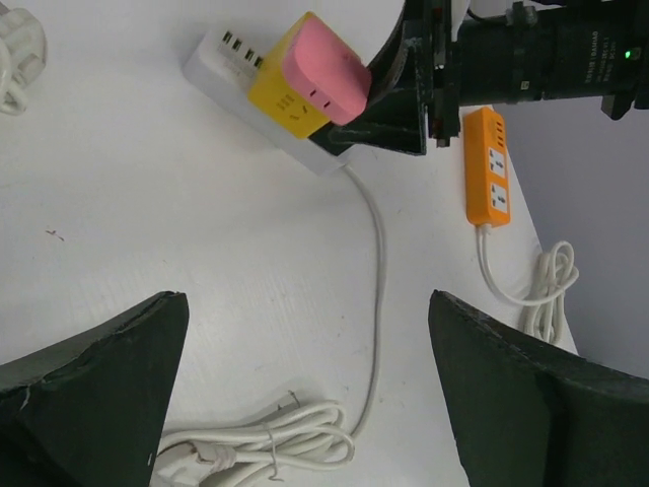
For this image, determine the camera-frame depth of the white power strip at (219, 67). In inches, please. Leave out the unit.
13.9
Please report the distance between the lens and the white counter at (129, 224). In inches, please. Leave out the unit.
12.2
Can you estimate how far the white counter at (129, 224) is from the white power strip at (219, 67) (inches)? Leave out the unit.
5.8
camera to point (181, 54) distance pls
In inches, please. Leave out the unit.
14.6
